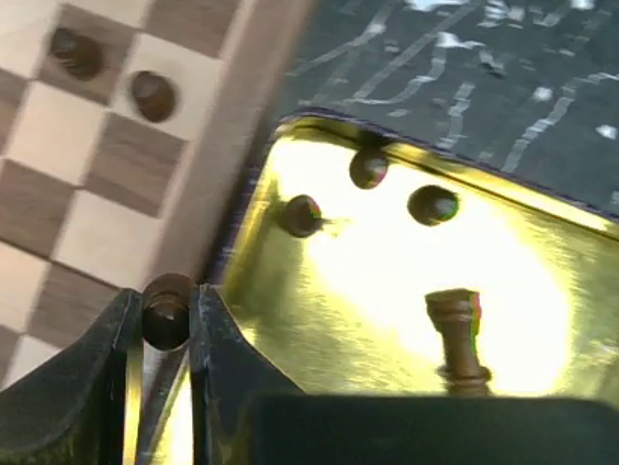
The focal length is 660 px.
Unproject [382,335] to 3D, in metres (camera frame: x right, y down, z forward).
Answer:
(0.026, 0.038, 0.253)

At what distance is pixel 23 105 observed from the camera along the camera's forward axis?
0.730 ft

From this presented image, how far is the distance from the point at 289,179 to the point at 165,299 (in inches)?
4.36

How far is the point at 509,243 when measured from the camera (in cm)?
25.4

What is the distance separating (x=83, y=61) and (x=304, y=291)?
11.5cm

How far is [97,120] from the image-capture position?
224 mm

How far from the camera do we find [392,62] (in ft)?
0.83

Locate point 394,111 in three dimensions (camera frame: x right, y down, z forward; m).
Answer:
(0.031, -0.046, 0.255)

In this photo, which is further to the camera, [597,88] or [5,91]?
[597,88]

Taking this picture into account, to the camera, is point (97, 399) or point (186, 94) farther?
point (186, 94)

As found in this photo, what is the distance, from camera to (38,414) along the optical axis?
74 millimetres

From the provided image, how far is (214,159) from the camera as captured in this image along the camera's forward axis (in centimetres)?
22.7

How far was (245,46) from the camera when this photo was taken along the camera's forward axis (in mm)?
226

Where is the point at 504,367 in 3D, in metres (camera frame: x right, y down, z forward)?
(0.070, 0.050, 0.256)

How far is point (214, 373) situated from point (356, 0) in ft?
0.64

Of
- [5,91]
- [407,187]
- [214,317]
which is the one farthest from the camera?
[407,187]

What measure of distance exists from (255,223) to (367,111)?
6.3 cm

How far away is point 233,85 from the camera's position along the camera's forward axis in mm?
226

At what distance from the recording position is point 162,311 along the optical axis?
5.56 inches

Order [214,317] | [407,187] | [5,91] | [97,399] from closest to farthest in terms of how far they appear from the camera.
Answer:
[97,399] < [214,317] < [5,91] < [407,187]

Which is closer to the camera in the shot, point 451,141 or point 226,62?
point 226,62

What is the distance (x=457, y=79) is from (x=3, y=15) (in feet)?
0.55

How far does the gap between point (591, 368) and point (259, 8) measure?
17.6 cm
